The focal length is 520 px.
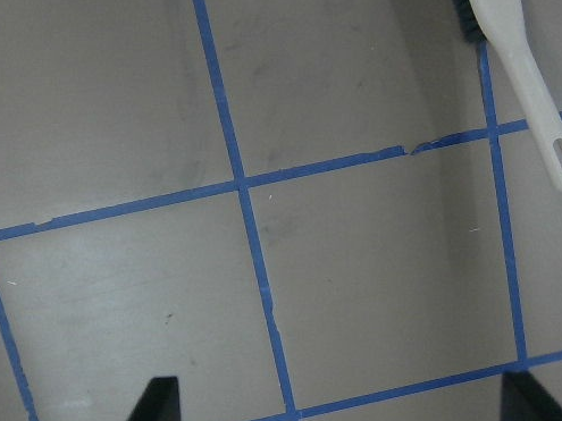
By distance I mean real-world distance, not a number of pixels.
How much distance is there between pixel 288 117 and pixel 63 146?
0.202 m

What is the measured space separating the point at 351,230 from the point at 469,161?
0.128m

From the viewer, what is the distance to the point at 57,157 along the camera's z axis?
0.474m

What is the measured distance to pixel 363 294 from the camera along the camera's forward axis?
1.663ft

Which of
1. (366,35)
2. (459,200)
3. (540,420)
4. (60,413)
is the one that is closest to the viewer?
(540,420)

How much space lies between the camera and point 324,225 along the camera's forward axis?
492mm

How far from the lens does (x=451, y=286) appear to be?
50.7cm

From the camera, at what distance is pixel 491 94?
47.1cm

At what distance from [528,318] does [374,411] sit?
180 mm

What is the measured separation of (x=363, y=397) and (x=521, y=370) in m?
0.162

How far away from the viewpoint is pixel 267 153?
0.478 meters

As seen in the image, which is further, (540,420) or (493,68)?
(493,68)

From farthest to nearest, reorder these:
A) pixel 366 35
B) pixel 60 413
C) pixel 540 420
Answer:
pixel 60 413 → pixel 366 35 → pixel 540 420

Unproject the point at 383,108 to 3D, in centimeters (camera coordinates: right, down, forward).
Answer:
(9.3, -9.3, 47.1)

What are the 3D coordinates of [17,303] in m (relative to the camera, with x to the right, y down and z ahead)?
(-0.244, 0.086, 0.501)

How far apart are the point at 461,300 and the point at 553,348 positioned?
0.368ft

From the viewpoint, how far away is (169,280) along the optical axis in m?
0.500

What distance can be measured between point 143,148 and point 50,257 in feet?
0.439

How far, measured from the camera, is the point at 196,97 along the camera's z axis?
1.529 feet

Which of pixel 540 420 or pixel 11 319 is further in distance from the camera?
pixel 11 319

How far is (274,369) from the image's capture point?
520 millimetres

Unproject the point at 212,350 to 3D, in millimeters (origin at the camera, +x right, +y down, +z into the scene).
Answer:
(-65, 135, 515)

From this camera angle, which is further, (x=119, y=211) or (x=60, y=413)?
(x=60, y=413)
